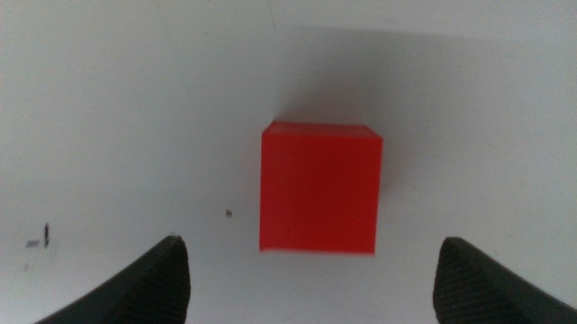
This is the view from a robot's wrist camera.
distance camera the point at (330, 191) 169 mm or so.
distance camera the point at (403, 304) 231 mm or so.
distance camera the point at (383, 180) 215 mm or so.
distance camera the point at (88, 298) 82 mm or so.
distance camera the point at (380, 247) 224 mm or so.
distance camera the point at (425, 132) 209 mm or so.
